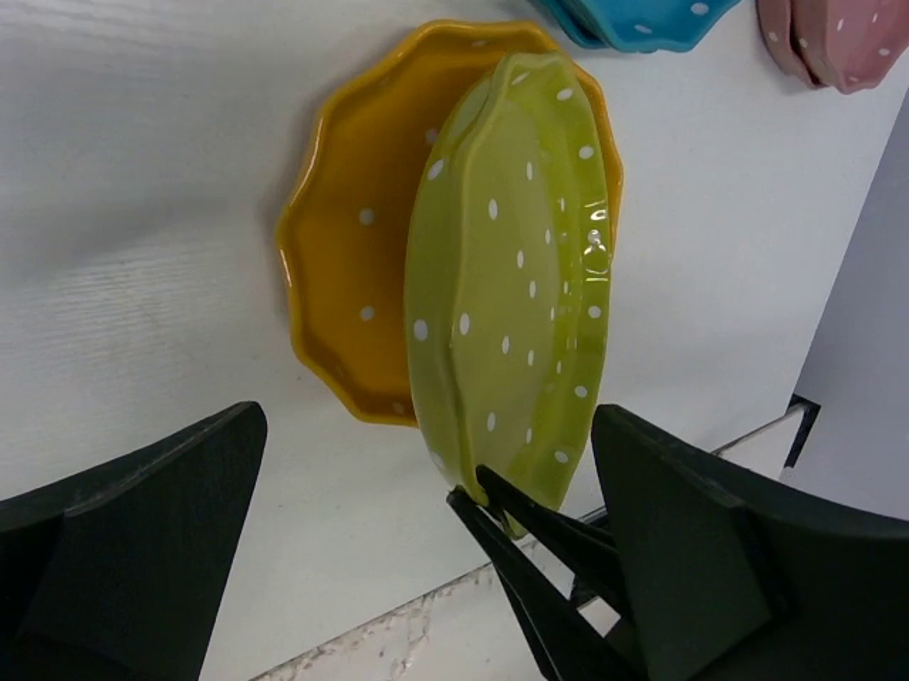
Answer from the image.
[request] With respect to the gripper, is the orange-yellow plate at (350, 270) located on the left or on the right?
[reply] left
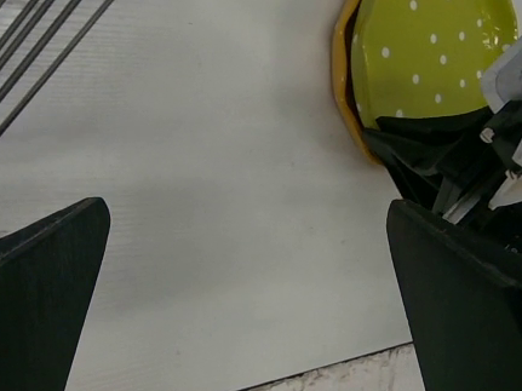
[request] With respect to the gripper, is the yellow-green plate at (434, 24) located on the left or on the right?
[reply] right
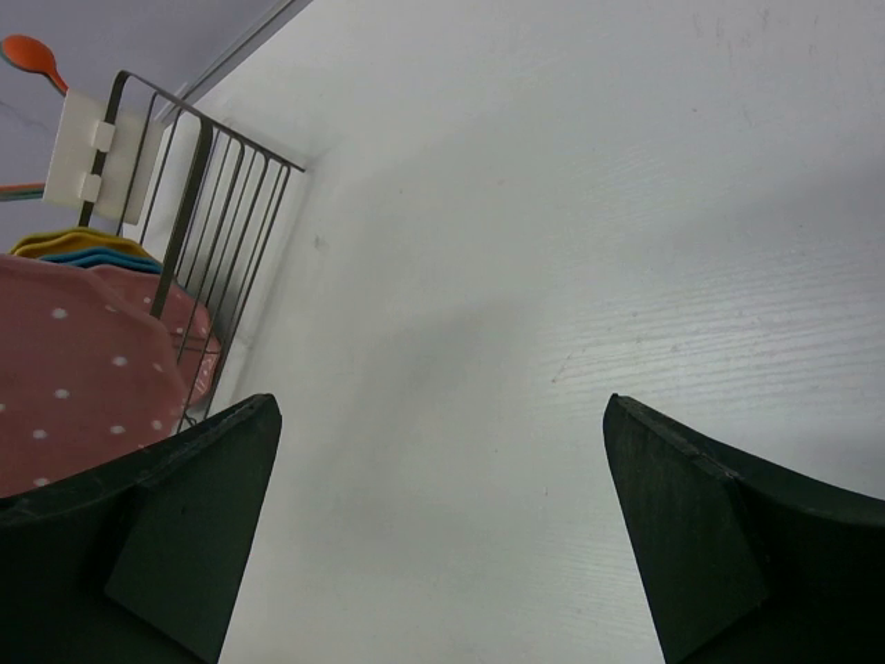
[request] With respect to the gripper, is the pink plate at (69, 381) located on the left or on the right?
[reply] left
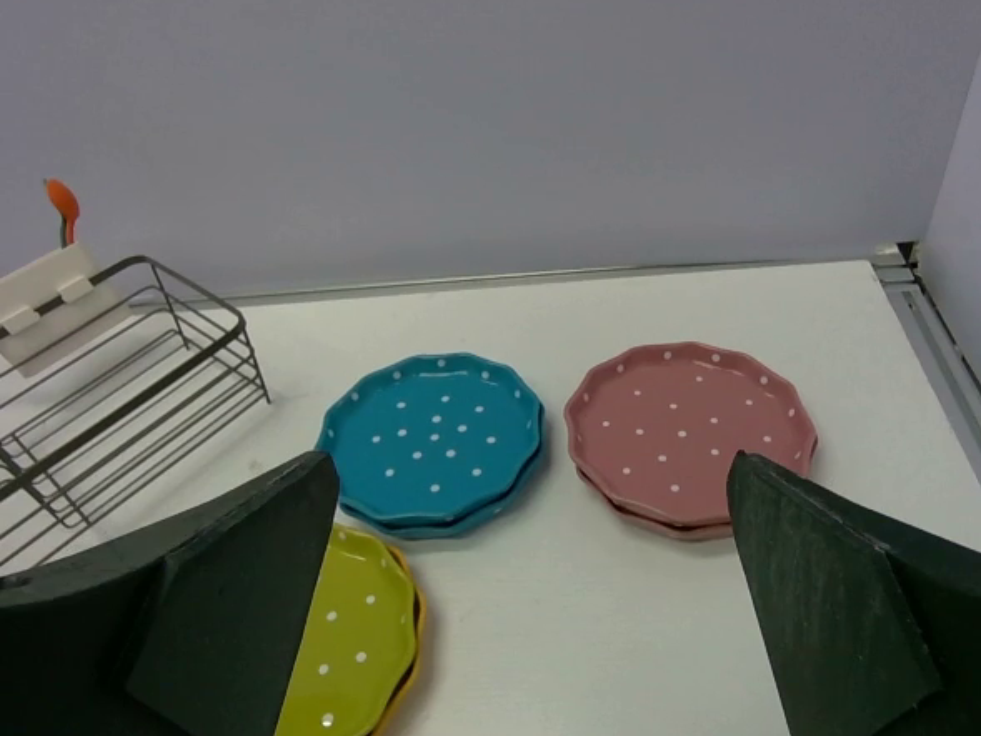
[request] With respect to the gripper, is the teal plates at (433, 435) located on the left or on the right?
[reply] left
